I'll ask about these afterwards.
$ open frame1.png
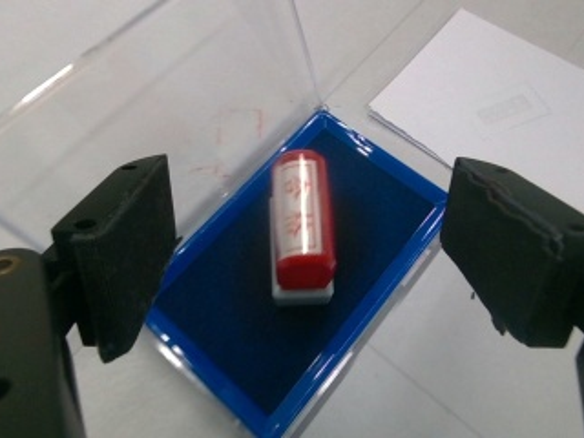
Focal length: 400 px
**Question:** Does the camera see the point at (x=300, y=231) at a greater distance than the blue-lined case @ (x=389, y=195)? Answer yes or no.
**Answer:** no

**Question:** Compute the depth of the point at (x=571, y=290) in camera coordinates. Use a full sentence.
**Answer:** Looking through the camera, the point at (x=571, y=290) is about 0.076 m away.

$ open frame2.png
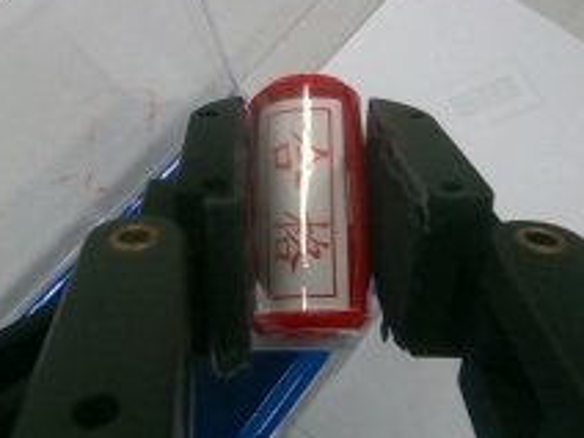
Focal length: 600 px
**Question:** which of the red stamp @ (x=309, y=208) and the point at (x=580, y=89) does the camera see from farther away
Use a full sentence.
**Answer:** Looking at the red stamp @ (x=309, y=208) and the point at (x=580, y=89), the one further back is the point at (x=580, y=89).

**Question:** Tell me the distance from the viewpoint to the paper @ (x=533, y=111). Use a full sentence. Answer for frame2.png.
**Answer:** The estimated depth of the paper @ (x=533, y=111) from the camera is 0.248 m.

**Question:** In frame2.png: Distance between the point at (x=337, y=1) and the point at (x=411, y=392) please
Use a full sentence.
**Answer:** The distance separating the point at (x=337, y=1) and the point at (x=411, y=392) is roughly 0.165 m.

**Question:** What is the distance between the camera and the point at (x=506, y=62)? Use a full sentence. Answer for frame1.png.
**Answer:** The camera's distance to the point at (x=506, y=62) comes out to 0.234 m.

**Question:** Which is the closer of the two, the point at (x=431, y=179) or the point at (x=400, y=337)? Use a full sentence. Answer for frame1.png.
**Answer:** Comparing how far the point at (x=431, y=179) and the point at (x=400, y=337) are from the camera, the nearer is the point at (x=400, y=337).

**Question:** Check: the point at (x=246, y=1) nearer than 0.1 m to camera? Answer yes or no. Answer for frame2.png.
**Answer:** no

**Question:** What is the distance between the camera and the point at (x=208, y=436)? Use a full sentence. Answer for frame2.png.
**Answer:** The z-distance from the camera to the point at (x=208, y=436) is 0.179 m.

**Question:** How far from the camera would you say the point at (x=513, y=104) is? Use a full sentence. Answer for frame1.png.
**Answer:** The camera sees the point at (x=513, y=104) at a depth of 0.222 m.

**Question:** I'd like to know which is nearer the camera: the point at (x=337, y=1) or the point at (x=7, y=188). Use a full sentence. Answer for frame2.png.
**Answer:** The nearer to the camera, of the point at (x=337, y=1) and the point at (x=7, y=188), is the point at (x=7, y=188).

